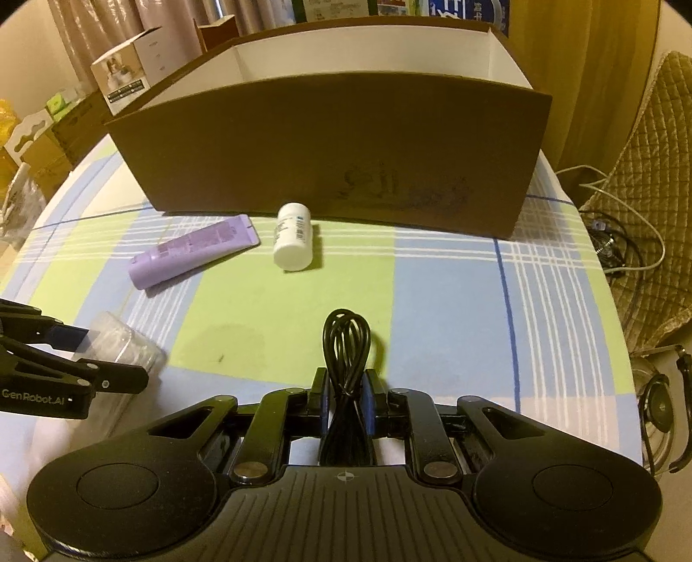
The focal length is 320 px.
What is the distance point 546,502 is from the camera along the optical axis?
1.62 inches

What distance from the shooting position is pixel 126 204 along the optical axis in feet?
1.077

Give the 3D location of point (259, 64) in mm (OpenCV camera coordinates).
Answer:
(-118, -320, 347)

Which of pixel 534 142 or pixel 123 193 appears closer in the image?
pixel 534 142

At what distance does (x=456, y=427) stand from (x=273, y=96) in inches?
7.54

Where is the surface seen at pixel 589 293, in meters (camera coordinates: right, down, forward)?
(0.173, -0.003, 0.182)

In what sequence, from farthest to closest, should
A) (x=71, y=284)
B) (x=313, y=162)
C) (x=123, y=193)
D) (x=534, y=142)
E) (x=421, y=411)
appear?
(x=123, y=193) > (x=71, y=284) > (x=313, y=162) > (x=534, y=142) > (x=421, y=411)

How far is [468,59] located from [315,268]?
314 millimetres

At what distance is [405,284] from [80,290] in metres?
0.323

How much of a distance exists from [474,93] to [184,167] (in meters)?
0.223

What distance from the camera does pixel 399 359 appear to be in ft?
0.588

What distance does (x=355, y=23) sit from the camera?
0.280 m

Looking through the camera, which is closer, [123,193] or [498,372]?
[498,372]

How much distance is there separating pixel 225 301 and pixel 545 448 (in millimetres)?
211

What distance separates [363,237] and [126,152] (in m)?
0.230

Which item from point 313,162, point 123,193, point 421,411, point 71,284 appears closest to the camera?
point 421,411

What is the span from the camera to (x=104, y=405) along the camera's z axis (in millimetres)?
165

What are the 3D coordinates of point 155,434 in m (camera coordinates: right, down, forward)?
(-0.048, 0.034, 0.066)

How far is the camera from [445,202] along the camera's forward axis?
20.3 cm

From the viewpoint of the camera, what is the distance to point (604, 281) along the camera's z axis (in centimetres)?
18.4

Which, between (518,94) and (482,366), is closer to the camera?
(518,94)

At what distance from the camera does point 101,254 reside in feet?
0.925

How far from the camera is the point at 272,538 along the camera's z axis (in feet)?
0.127
